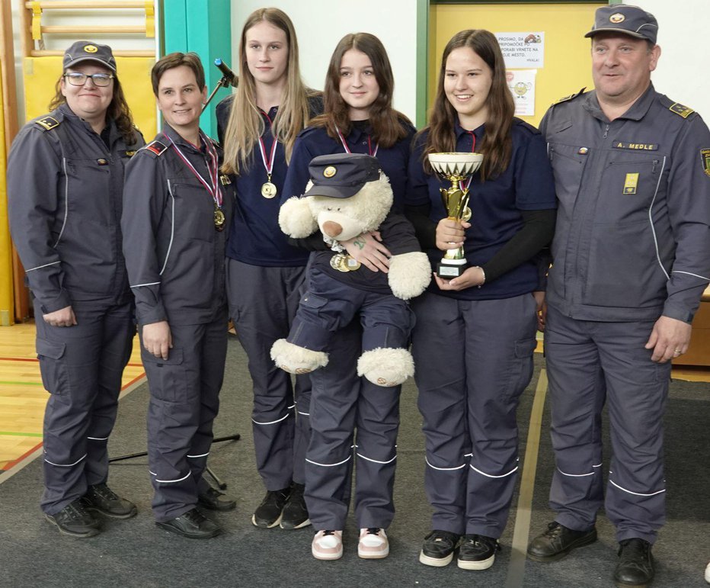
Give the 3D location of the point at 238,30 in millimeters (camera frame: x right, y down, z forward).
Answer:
(-776, -1755, 5551)

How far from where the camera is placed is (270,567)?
8.14ft

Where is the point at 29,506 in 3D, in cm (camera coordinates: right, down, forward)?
(-114, 74, 290)

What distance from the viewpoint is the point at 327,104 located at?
7.97 feet

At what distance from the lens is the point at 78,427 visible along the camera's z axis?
8.80ft

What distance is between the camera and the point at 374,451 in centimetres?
246

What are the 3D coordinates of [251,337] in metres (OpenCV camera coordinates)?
(-0.33, 0.14, 2.66)

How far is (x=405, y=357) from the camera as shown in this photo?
2.30 metres

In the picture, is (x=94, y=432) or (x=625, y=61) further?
(x=94, y=432)

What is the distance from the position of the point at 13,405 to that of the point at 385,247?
8.37ft

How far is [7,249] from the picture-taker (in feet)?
18.8

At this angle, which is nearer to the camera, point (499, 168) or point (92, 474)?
point (499, 168)

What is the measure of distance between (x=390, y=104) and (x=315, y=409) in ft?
3.04

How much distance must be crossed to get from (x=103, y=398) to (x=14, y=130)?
11.8ft

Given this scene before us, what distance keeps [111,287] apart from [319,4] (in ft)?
11.3

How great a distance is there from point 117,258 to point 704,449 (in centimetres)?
248

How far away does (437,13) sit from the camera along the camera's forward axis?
18.2ft

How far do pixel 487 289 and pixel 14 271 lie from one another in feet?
14.6

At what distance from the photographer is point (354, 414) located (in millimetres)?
2479

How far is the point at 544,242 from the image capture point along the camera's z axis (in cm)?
233

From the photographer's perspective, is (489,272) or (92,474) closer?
(489,272)
